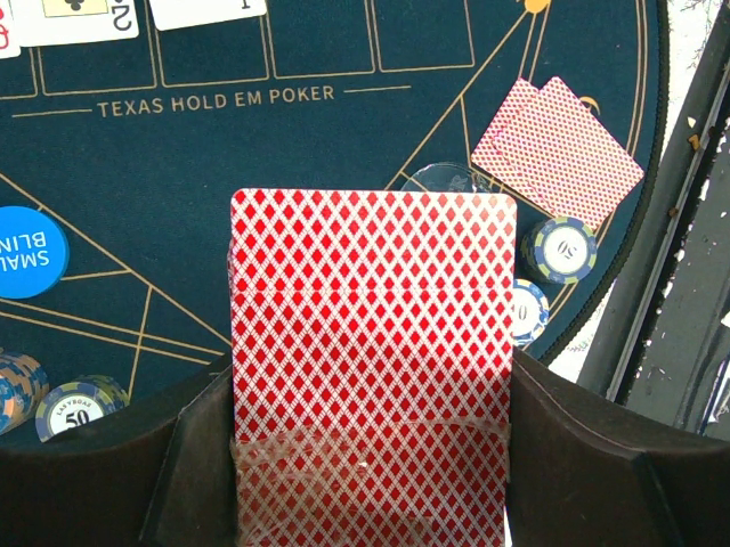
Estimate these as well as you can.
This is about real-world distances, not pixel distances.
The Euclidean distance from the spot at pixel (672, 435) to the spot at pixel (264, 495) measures 8.1 cm.
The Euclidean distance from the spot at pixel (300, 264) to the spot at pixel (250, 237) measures 1.2 cm.
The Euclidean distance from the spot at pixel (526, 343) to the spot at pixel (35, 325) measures 27.9 cm.
